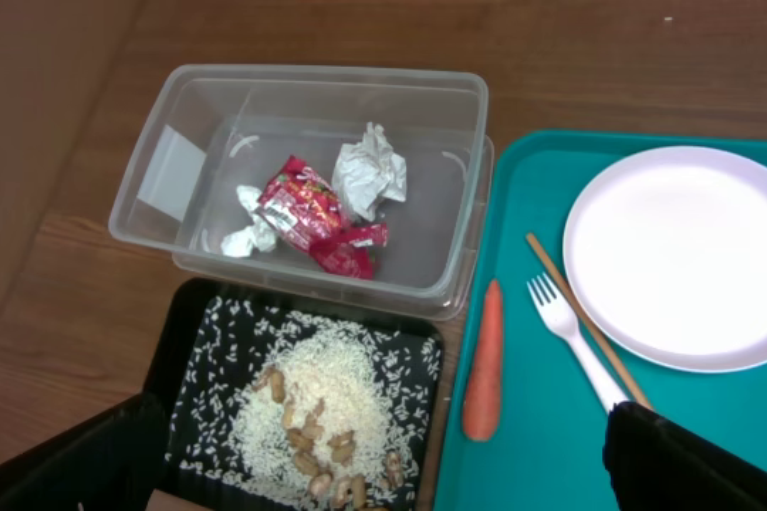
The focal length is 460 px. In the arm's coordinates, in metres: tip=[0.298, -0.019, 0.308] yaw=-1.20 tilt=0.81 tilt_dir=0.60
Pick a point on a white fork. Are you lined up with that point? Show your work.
White fork: at (554, 311)
Spot straight below the gripper: (468, 417)
Error right in the image ≈ 0.073 m
Error up in the image ≈ 0.084 m
Image right, in the arm's axes = (cos(yaw), sin(yaw)) = (cos(-1.20), sin(-1.20)) = (0.362, -0.932)
Image up, in the arm's axes = (-sin(yaw), cos(yaw)) = (0.932, 0.362)
Move = error right × image right + error up × image up = 0.073 × (0.362, -0.932) + 0.084 × (0.932, 0.362) = (0.105, -0.038) m
Target = tip + move = (0.298, -0.019) + (0.105, -0.038) = (0.403, -0.057) m
Distance to move = √(0.105² + (-0.038)²) = 0.112 m
Lined up (within 0.02 m)? 0.112 ≥ 0.02, so no
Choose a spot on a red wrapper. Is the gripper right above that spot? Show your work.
Red wrapper: at (303, 212)
Spot straight below the gripper: (468, 417)
Error right in the image ≈ -0.140 m
Error up in the image ≈ 0.177 m
Image right, in the arm's axes = (cos(yaw), sin(yaw)) = (cos(-1.20), sin(-1.20)) = (0.362, -0.932)
Image up, in the arm's axes = (-sin(yaw), cos(yaw)) = (0.932, 0.362)
Move = error right × image right + error up × image up = -0.140 × (0.362, -0.932) + 0.177 × (0.932, 0.362) = (0.114, 0.195) m
Target = tip + move = (0.298, -0.019) + (0.114, 0.195) = (0.412, 0.176) m
Distance to move = √(0.114² + 0.195²) = 0.226 m
Lined up (within 0.02 m)? 0.226 ≥ 0.02, so no
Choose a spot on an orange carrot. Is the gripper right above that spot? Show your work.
Orange carrot: at (486, 376)
Spot straight below the gripper: (468, 417)
Error right in the image ≈ 0.015 m
Error up in the image ≈ 0.032 m
Image right, in the arm's axes = (cos(yaw), sin(yaw)) = (cos(-1.20), sin(-1.20)) = (0.362, -0.932)
Image up, in the arm's axes = (-sin(yaw), cos(yaw)) = (0.932, 0.362)
Move = error right × image right + error up × image up = 0.015 × (0.362, -0.932) + 0.032 × (0.932, 0.362) = (0.035, -0.002) m
Target = tip + move = (0.298, -0.019) + (0.035, -0.002) = (0.333, -0.021) m
Distance to move = √(0.035² + (-0.002)²) = 0.035 m
Lined up (within 0.02 m)? 0.035 ≥ 0.02, so no
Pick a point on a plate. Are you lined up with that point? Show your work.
Plate: at (700, 256)
Spot straight below the gripper: (468, 417)
Error right in the image ≈ 0.192 m
Error up in the image ≈ 0.126 m
Image right, in the arm's axes = (cos(yaw), sin(yaw)) = (cos(-1.20), sin(-1.20)) = (0.362, -0.932)
Image up, in the arm's axes = (-sin(yaw), cos(yaw)) = (0.932, 0.362)
Move = error right × image right + error up × image up = 0.192 × (0.362, -0.932) + 0.126 × (0.932, 0.362) = (0.187, -0.133) m
Target = tip + move = (0.298, -0.019) + (0.187, -0.133) = (0.485, -0.152) m
Distance to move = √(0.187² + (-0.133)²) = 0.229 m
Lined up (within 0.02 m)? 0.229 ≥ 0.02, so no
